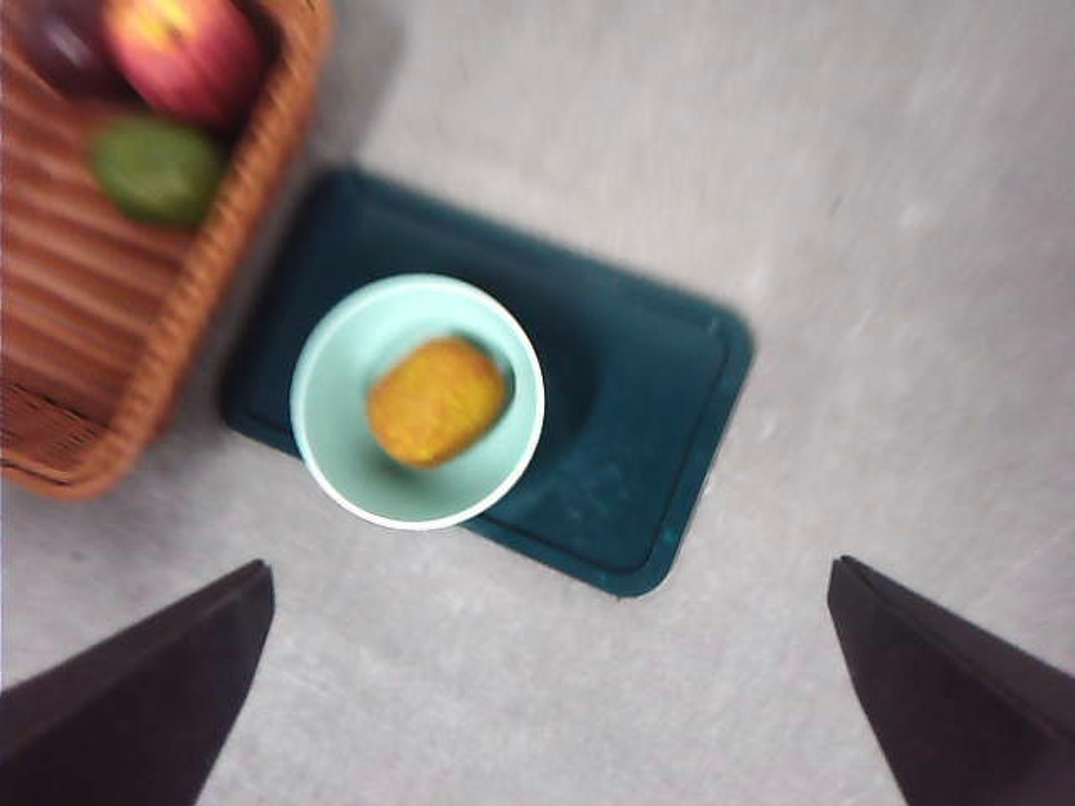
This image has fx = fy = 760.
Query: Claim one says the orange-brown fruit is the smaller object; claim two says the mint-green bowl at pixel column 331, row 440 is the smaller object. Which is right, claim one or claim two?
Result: claim one
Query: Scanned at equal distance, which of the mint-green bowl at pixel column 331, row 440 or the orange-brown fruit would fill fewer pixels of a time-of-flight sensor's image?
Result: the orange-brown fruit
